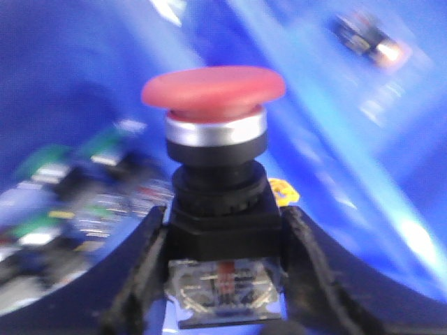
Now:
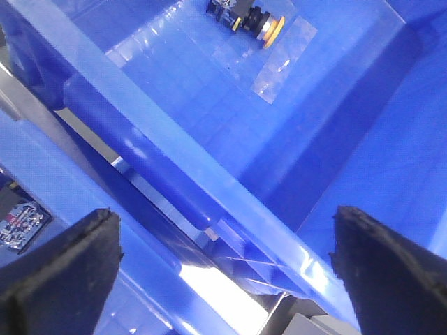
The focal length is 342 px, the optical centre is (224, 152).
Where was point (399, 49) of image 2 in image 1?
out of view
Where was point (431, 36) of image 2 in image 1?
out of view
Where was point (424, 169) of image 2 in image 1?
out of view
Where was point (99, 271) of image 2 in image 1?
on the gripper
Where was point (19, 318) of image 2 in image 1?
on the gripper
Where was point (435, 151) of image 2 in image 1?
out of view
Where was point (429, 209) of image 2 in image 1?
out of view
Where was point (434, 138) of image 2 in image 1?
out of view
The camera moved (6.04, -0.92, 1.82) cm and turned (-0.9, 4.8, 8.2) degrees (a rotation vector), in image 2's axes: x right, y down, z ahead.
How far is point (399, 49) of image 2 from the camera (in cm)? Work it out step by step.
Match in image 1: out of view, so can't triangulate
Depth by eye ≈ 46.5 cm
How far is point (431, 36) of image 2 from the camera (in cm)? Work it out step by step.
Match in image 1: out of view, so can't triangulate
Depth by eye ≈ 46.7 cm
